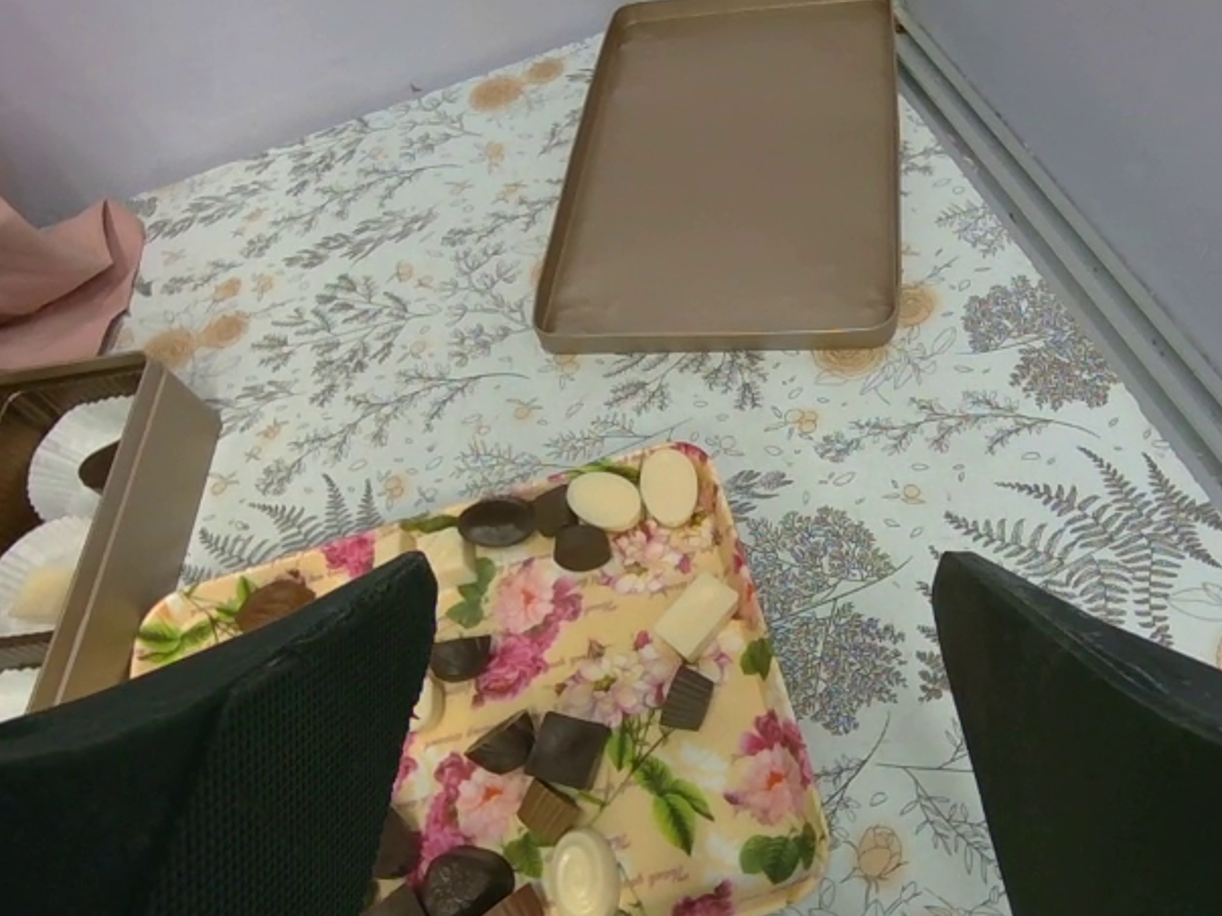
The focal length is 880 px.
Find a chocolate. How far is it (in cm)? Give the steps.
Position in the image: (572, 738)
Edges: (535, 740), (598, 761)
Span in the image = √((598 - 535)² + (761 - 740)²) = 66 px
Physical span ≈ 2.7 cm
Distance = focal length × physical span / span in the image = 880 × 2.7 / 66 = 36.0 cm
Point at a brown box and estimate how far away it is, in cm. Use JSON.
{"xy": [11, 404], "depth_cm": 48.6}
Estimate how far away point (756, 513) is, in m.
0.42
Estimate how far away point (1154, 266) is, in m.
0.48
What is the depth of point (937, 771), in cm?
34.9
